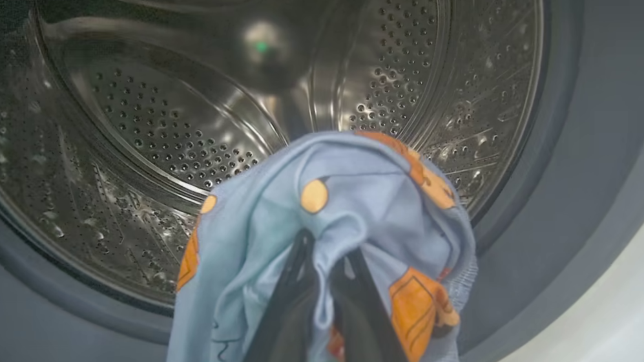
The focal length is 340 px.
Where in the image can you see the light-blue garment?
(369,209)

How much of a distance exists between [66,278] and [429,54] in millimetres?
432

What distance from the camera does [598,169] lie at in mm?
143

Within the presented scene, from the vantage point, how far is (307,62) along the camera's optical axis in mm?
408

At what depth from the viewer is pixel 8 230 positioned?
16.7 cm

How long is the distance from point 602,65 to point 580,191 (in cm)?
5.7

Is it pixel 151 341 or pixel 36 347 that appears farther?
pixel 151 341

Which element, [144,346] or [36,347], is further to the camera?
[144,346]

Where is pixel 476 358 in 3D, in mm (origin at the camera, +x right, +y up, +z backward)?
(83, -96, -178)

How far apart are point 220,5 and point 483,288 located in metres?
0.362

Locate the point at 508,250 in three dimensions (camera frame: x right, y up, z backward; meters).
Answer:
(0.106, -0.040, -0.188)

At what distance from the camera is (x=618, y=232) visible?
14.4 centimetres

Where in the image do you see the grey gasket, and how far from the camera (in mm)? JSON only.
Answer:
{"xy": [554, 141], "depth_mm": 162}

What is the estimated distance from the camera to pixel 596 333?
18.9 centimetres

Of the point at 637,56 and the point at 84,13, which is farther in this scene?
the point at 84,13

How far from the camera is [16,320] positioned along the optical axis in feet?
0.485

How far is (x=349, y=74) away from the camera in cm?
42.9

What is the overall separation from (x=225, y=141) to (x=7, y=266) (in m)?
0.297

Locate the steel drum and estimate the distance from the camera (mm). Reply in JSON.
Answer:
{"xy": [169, 106], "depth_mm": 407}

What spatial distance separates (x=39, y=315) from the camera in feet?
0.524
